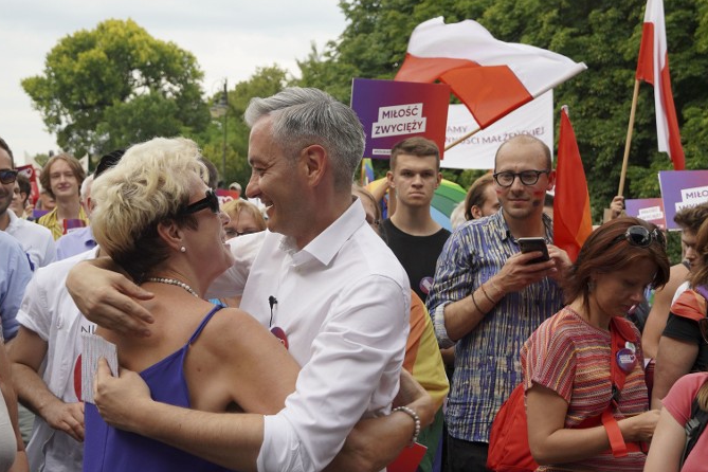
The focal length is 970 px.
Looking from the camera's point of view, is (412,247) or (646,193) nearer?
(412,247)

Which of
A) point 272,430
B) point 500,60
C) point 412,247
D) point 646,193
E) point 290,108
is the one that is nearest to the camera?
point 272,430

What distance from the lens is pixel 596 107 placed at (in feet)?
75.4

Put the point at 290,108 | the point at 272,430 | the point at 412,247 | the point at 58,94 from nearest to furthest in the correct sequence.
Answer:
the point at 272,430, the point at 290,108, the point at 412,247, the point at 58,94

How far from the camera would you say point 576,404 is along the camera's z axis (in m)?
3.51

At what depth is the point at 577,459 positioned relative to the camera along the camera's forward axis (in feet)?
11.4

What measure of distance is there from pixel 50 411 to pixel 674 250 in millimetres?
17458

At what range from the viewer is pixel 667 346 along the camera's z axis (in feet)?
13.4

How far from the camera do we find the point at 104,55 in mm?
68079

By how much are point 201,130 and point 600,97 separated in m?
52.6

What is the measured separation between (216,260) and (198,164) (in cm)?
26

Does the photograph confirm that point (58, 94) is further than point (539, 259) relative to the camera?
Yes

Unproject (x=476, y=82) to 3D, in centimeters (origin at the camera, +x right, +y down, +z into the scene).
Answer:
(99, -124, 778)

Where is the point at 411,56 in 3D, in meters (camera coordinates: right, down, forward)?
(0.49, -1.54, 8.27)

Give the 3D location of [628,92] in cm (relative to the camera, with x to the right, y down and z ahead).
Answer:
(636, -333, 2237)

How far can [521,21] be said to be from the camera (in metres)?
25.2

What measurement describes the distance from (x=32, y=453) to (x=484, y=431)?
191 cm

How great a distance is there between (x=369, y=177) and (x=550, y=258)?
25.3 ft

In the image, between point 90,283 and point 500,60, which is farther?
point 500,60

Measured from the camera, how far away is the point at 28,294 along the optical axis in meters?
3.68

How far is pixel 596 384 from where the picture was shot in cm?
352

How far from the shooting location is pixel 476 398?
14.3ft

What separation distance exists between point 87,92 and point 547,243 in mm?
67200
